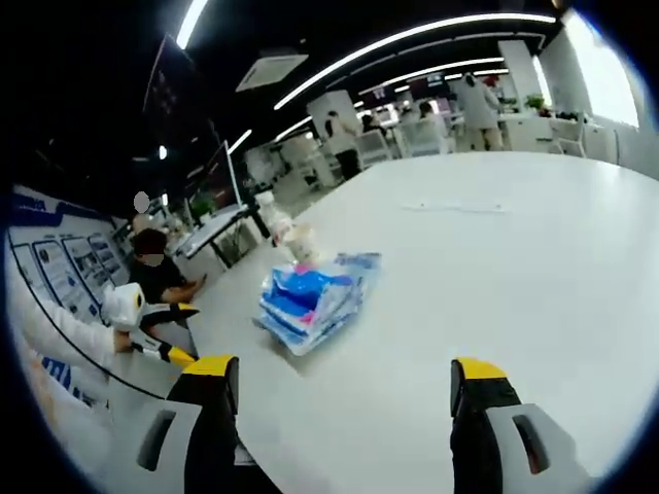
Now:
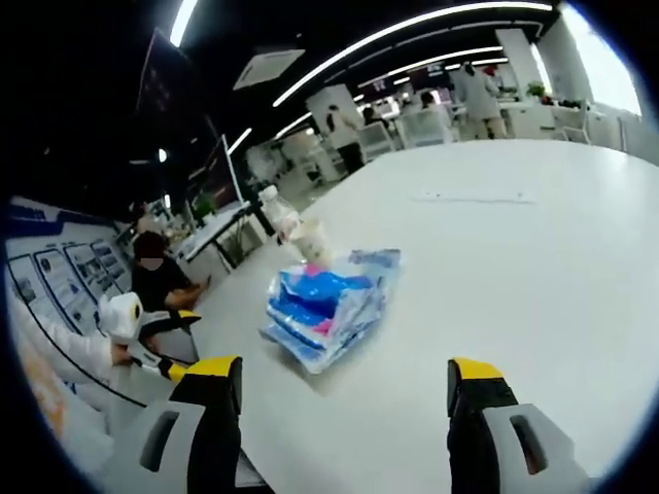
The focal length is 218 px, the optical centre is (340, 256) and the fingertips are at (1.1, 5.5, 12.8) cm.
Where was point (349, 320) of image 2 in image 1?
[330, 312]
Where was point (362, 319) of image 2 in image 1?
[342, 311]
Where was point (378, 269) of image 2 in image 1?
[359, 270]
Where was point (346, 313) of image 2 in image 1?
[327, 305]
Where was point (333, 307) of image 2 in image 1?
[315, 300]
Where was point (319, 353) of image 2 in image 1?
[303, 338]
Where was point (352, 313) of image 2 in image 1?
[333, 306]
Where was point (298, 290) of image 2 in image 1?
[288, 286]
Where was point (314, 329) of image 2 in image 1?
[300, 319]
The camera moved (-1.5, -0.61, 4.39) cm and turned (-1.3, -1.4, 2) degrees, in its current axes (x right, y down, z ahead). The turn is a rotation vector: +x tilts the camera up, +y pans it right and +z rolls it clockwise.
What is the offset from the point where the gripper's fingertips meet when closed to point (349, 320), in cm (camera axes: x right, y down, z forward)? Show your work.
In image 1: (330, 312)
Lens distortion: too large to triangulate
Depth ≈ 25.1 cm
Right of the camera ≈ 1.0 cm
Down from the camera ≈ 7.6 cm
Offset = (right, down, depth) - fingertips = (1.0, 7.6, 25.1) - (1.1, 5.5, 12.8) = (-0.1, 2.1, 12.3) cm
Between the fingers? no
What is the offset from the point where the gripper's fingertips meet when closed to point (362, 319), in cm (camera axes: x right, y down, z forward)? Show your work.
In image 1: (342, 311)
Lens distortion: too large to triangulate
Depth ≈ 26.0 cm
Right of the camera ≈ 2.7 cm
Down from the camera ≈ 7.7 cm
Offset = (right, down, depth) - fingertips = (2.7, 7.7, 26.0) - (1.1, 5.5, 12.8) = (1.6, 2.2, 13.2) cm
Between the fingers? no
